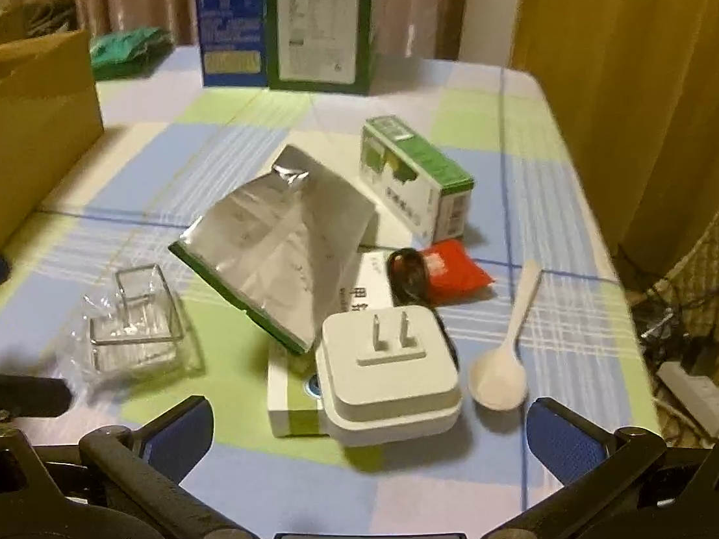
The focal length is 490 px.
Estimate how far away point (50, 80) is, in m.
0.36
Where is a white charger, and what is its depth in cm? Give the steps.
Location: (387, 373)
Opposite edges: (380, 310), (394, 440)
Size in the image = sqrt((394 - 380)^2 + (440 - 310)^2) = 131 px
True size: about 6.3 cm
Depth = focal length * true size / size in the image = 490 * 6.3 / 131 = 23.6 cm
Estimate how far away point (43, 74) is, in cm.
35.0
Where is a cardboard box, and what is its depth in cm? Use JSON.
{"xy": [408, 174], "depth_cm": 35.3}
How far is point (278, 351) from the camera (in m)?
0.26
